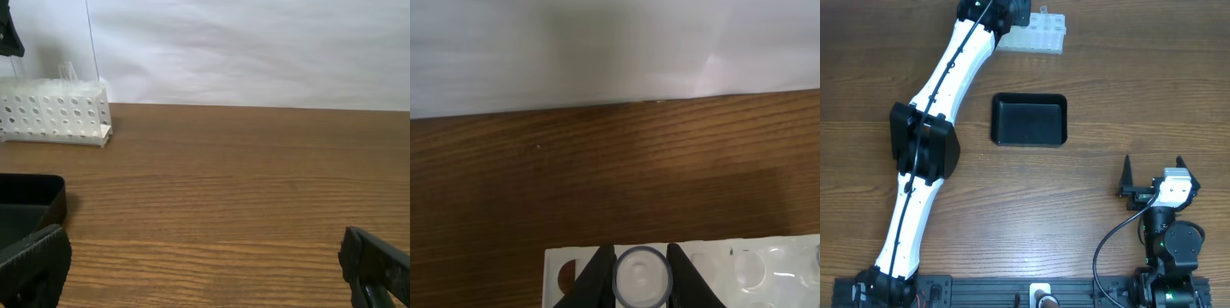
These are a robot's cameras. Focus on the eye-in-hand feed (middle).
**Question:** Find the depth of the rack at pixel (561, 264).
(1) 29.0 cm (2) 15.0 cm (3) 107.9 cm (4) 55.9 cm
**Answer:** 2

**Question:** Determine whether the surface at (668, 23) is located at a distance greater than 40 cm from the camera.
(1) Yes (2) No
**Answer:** 2

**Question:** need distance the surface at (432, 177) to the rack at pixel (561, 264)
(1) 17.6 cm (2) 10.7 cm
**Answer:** 1

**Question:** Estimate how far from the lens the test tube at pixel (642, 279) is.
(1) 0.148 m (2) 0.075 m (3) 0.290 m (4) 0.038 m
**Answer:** 2

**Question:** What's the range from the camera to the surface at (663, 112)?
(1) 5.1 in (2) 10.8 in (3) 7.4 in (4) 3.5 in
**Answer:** 2

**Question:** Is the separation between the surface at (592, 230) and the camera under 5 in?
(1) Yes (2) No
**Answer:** 2

